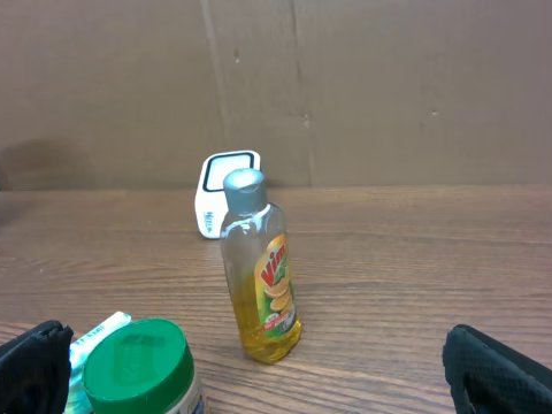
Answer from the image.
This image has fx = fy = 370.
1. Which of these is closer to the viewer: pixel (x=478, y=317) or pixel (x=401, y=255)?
pixel (x=478, y=317)
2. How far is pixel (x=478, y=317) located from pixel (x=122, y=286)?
38.6 cm
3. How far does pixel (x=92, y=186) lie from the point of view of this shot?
83.2 cm
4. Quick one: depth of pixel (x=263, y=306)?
29.4 cm
